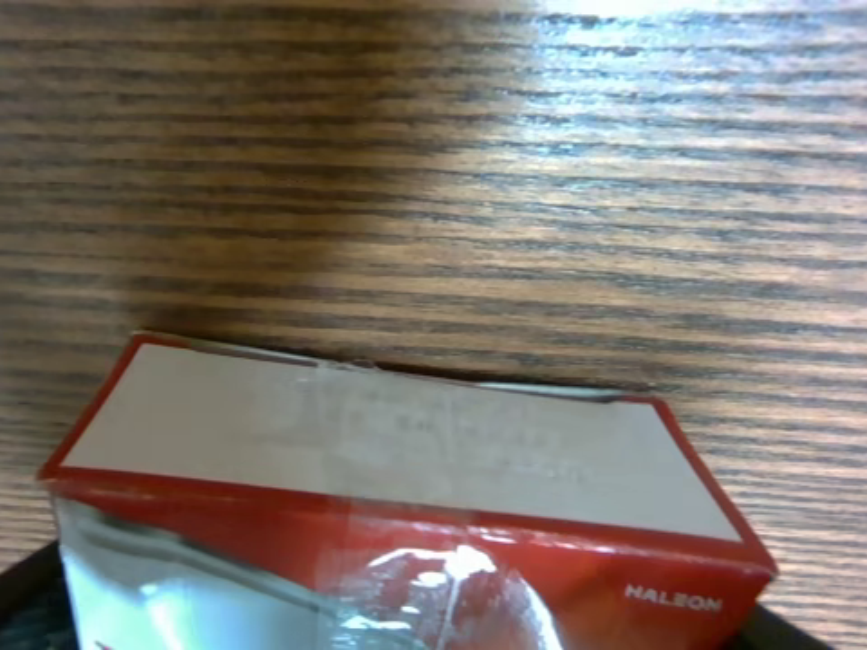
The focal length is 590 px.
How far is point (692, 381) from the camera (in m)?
0.080
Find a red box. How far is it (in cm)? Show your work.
Pixel: (306, 461)
Endpoints: (57, 453), (759, 542)
Apparent span = sqrt((759 - 57)**2 + (542 - 453)**2) = 708 px
Real span ~ 7.2 cm
Depth = focal length * real span / apparent span = 590 * 7.2 / 708 = 6.0 cm
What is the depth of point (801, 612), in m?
0.104
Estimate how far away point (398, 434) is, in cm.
6.7
